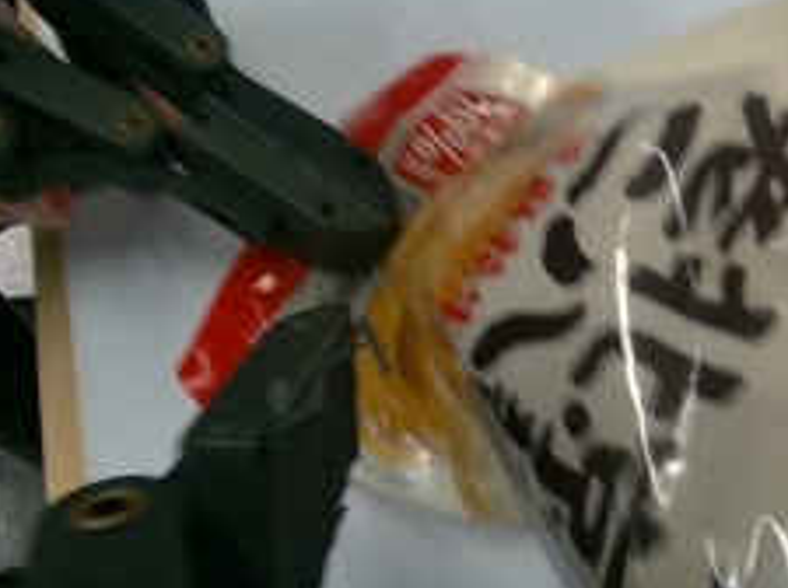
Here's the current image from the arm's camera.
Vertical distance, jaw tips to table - 1.7 cm.
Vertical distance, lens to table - 11.4 cm.
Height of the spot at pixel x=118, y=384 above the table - 0.0 cm.
